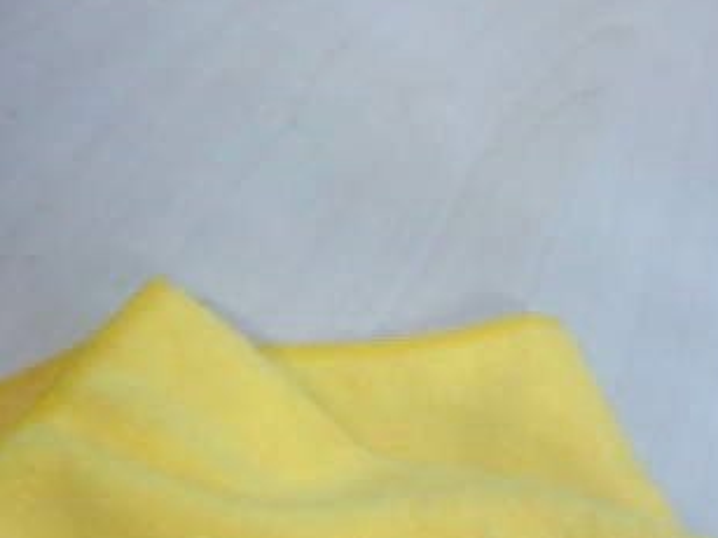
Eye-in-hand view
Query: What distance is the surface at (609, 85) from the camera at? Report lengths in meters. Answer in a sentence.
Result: Judging by eye, the surface at (609, 85) is 0.395 m from the camera.
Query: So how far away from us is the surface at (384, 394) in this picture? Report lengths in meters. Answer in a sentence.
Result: The image puts the surface at (384, 394) at a depth of 0.270 m.
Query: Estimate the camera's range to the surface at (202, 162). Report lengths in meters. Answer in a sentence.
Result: The distance from the camera to the surface at (202, 162) comes out to 0.310 m.
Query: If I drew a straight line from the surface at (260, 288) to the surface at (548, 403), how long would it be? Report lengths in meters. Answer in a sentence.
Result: distance from the surface at (260, 288) to the surface at (548, 403) is roughly 0.083 m
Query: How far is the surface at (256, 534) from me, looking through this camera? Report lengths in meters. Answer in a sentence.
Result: The estimated depth of the surface at (256, 534) from the camera is 0.198 m.
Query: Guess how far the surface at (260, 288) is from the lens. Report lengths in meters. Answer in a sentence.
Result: Measured from the camera, the surface at (260, 288) is 0.287 m away.
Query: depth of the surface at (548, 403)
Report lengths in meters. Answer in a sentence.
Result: From the lens, the surface at (548, 403) is about 0.273 m away.
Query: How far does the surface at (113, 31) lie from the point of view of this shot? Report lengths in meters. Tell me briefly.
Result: The surface at (113, 31) sits 0.331 m from the camera.
